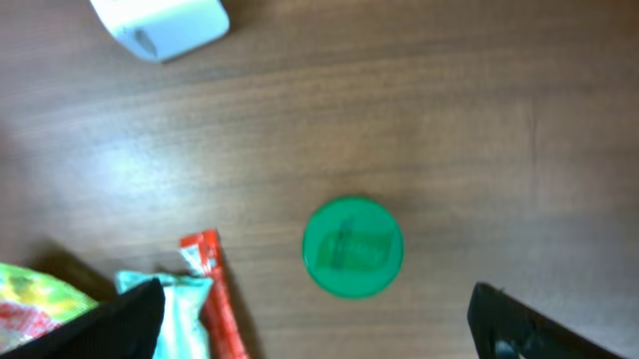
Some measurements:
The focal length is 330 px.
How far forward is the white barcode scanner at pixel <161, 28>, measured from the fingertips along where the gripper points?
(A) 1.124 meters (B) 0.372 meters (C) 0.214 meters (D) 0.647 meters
(C)
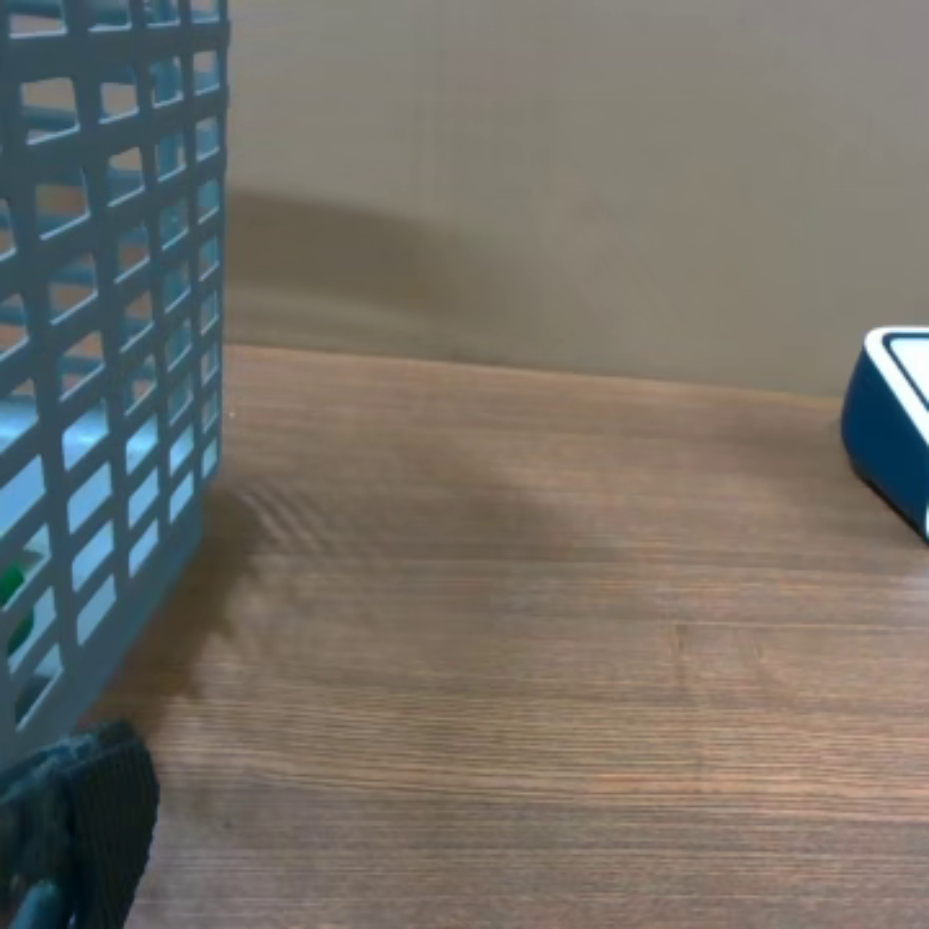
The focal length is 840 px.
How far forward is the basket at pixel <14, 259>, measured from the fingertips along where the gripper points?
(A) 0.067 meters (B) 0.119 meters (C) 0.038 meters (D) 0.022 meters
(B)
